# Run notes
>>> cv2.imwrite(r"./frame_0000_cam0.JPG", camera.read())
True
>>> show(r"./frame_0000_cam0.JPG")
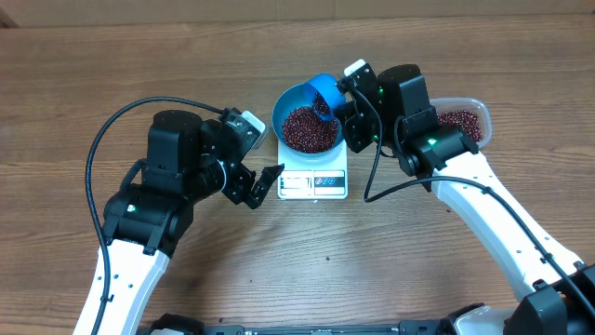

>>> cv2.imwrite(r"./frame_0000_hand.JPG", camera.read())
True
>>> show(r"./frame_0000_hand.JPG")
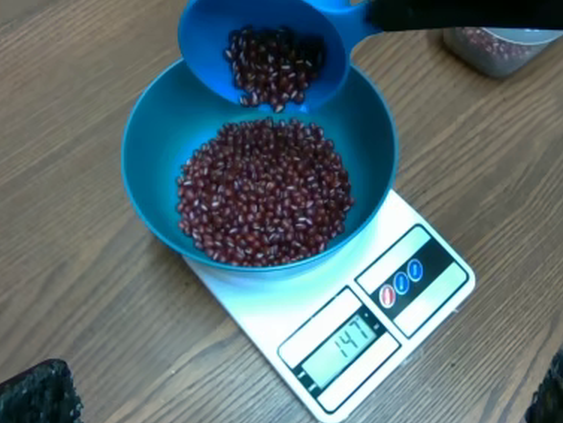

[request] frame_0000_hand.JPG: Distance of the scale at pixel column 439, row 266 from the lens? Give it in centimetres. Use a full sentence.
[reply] From the lens, the scale at pixel column 439, row 266 is about 34.5 centimeters away.
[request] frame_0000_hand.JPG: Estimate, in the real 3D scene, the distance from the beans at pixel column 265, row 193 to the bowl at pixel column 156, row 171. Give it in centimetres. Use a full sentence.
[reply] From the beans at pixel column 265, row 193 to the bowl at pixel column 156, row 171 it is 7.4 centimeters.
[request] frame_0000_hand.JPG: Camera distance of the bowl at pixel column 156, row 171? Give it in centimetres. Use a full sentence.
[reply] Seen from the camera, the bowl at pixel column 156, row 171 lies at a depth of 33.0 centimeters.
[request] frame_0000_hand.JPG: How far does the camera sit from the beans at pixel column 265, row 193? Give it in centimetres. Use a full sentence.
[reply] The estimated depth of the beans at pixel column 265, row 193 from the camera is 33.2 centimeters.
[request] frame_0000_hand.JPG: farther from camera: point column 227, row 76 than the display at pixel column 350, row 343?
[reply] No
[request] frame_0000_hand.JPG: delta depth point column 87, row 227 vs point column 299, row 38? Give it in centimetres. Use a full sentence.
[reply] The depth offset of point column 87, row 227 relative to point column 299, row 38 is 14.7 centimeters.
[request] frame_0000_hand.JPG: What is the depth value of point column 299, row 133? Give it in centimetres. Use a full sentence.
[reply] Point column 299, row 133 sits 36.6 centimeters from the camera.
